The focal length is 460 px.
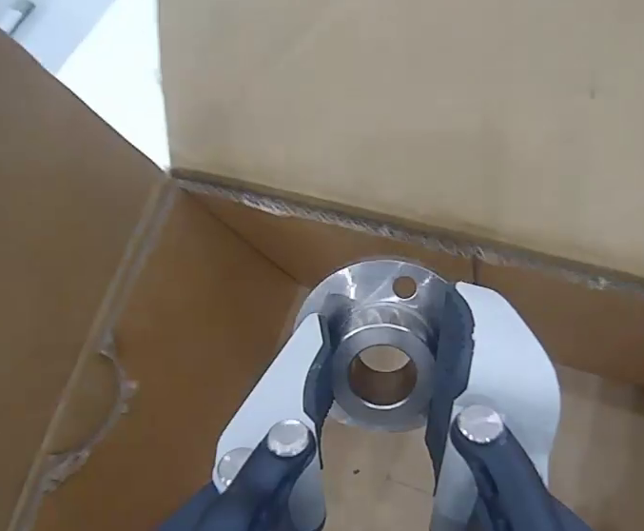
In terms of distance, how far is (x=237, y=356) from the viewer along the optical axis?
11.72 inches

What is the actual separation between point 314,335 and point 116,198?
0.125 meters

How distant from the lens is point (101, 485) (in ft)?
0.775

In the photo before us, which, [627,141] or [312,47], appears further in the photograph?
[312,47]

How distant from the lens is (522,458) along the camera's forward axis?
7.3cm

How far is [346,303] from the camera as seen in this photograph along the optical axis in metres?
0.129

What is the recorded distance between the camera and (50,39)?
5.483 feet

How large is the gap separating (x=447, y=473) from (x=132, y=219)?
7.09 inches

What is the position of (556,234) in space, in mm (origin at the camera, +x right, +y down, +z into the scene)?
(77, -11, 143)

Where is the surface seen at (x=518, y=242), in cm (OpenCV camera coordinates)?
(6.6, -0.9, 15.0)

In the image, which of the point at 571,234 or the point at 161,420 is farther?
the point at 161,420

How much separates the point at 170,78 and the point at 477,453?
0.189 metres

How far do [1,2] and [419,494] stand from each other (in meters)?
2.280

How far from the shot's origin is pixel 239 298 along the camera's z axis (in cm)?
28.2

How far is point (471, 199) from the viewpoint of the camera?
0.155 m

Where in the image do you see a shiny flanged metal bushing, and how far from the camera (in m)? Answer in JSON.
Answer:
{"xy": [367, 290], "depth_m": 0.128}

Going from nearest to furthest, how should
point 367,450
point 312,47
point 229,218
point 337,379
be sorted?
1. point 337,379
2. point 312,47
3. point 229,218
4. point 367,450

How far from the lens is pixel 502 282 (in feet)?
0.565
